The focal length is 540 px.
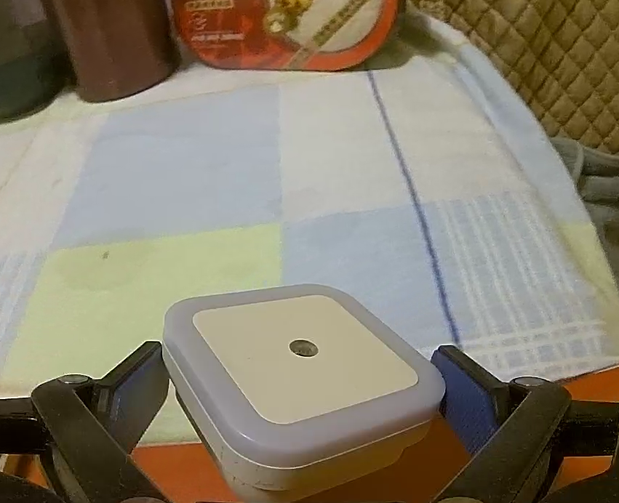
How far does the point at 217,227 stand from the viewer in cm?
30.3

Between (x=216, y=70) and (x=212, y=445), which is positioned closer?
(x=212, y=445)

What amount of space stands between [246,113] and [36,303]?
0.206 m

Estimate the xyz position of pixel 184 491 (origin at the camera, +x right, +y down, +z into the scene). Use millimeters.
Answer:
(-48, 93, 192)

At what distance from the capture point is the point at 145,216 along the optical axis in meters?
0.321

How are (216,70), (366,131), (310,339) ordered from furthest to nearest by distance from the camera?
(216,70) > (366,131) > (310,339)

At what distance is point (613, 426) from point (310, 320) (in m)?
0.079

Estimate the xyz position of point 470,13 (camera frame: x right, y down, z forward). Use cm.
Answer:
(15.5, -22.6, 46.9)

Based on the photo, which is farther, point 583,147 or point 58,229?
point 583,147

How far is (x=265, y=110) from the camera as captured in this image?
39.2cm

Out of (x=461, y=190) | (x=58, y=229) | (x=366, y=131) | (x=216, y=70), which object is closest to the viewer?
(x=461, y=190)

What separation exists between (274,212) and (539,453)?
24.5 centimetres

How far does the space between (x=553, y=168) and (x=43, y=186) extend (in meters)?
0.356

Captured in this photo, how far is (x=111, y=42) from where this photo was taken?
42.2 cm

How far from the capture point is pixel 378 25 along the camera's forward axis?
386 mm

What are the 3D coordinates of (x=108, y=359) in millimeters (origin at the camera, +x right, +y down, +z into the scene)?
(-95, 52, 243)

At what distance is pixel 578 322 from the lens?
221 mm

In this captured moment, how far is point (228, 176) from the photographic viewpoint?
13.30 inches

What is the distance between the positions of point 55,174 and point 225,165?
13.7 cm

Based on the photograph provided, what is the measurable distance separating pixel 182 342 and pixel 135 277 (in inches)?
6.77

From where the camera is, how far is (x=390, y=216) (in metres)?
0.291

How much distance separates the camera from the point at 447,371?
12.4 cm

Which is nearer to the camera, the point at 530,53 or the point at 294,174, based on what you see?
the point at 294,174
